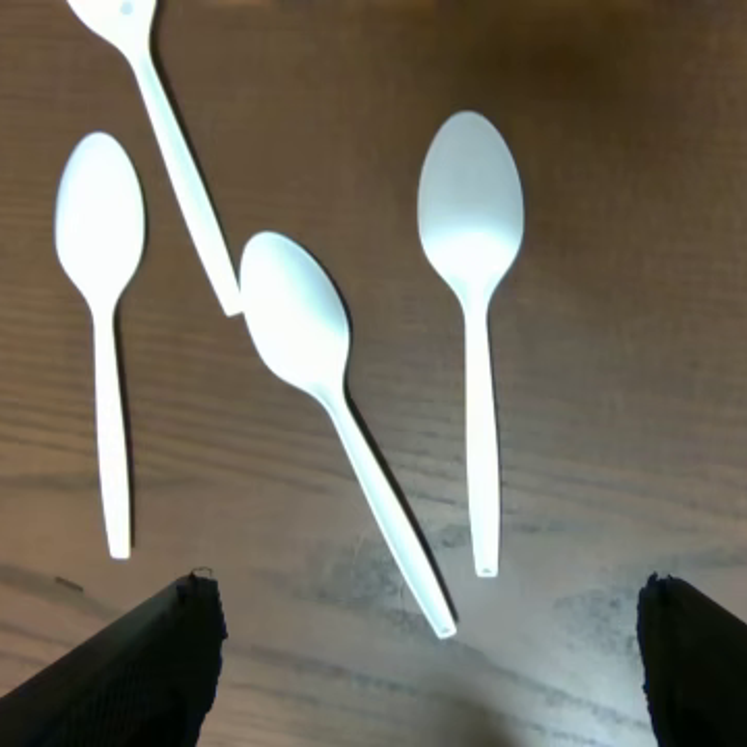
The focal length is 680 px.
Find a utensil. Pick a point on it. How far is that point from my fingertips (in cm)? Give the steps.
Where the fingertips would meet: pixel (415, 613), depth ≈ 9.5 cm
Utensil: pixel (469, 189), depth ≈ 23.9 cm
Ahead = object depth - fingertip depth = 23.9 - 9.5 = 14.4 cm
Right of the fingertips ≈ 1.8 cm
Down from the fingertips ≈ -9.9 cm
Distance = √(ahead² + right² + down²) = √(14.4² + 1.8² + (-9.9)²) = 17.6 cm
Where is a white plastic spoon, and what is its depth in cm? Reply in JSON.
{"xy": [100, 204], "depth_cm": 25.9}
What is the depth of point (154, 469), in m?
0.272
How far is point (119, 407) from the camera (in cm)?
27.0
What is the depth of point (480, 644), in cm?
26.2
